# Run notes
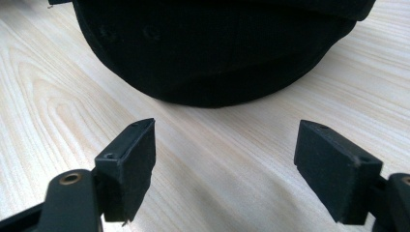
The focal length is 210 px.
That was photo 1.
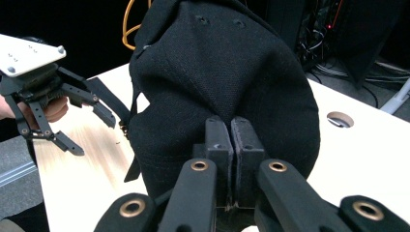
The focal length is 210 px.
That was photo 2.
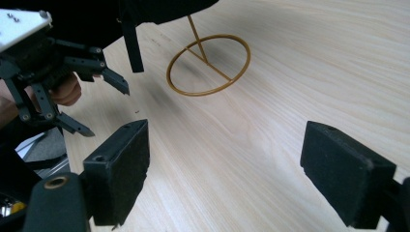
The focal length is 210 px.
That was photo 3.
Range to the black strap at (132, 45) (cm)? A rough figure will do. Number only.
28

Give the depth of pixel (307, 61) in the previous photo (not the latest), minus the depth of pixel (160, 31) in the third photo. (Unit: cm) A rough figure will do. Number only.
109

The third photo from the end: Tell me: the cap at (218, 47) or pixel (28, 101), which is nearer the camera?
cap at (218, 47)

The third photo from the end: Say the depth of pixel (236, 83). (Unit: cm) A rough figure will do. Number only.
13

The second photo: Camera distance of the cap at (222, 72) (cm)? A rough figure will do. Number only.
12

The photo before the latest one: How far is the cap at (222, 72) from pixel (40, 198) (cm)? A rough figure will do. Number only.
134

